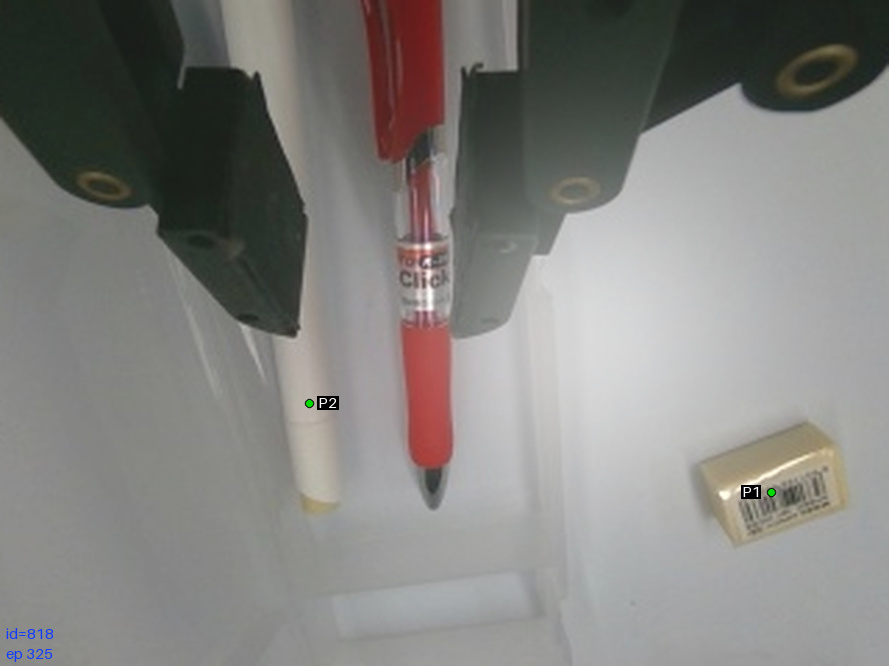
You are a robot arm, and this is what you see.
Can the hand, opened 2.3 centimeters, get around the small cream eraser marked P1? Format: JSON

{"answer": false}

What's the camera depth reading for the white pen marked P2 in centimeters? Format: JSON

{"answer_cm": 14.7}

